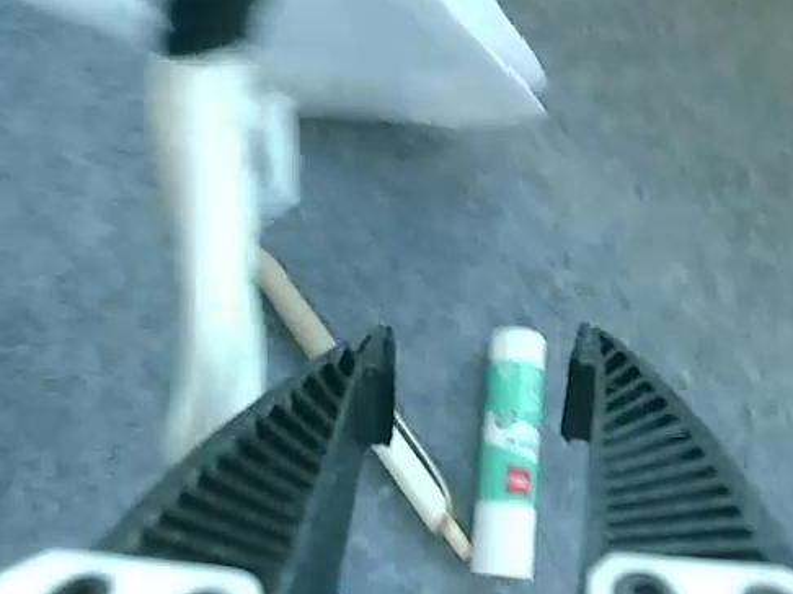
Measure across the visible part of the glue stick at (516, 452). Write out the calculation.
Actual size ~ 2.0 cm
Edge pixels: (478, 451), (539, 454)
Size in pixels = sqrt((539 - 478)**2 + (454 - 451)**2) = 61 px
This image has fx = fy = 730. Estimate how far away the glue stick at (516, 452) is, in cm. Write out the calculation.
Distance from the camera = focal length * actual size / size in pixels = 730 * 2.0 / 61 = 23.9 cm
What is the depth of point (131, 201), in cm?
30.5
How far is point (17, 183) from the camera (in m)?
0.308
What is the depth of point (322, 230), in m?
0.300
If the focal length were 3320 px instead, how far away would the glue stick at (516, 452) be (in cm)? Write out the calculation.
Distance from the camera = focal length * actual size / size in pixels = 3320 * 2.0 / 61 = 108.9 cm
